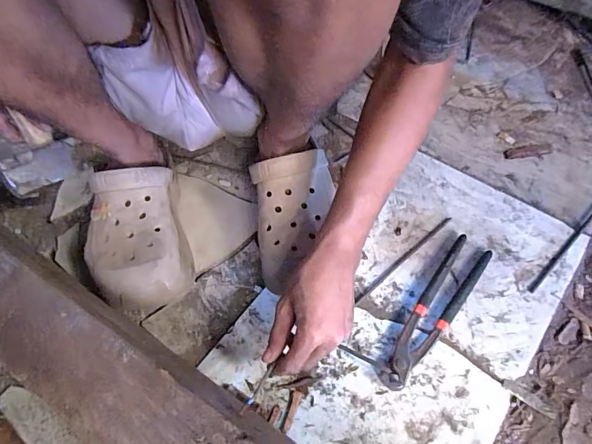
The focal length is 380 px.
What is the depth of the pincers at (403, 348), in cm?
45.3
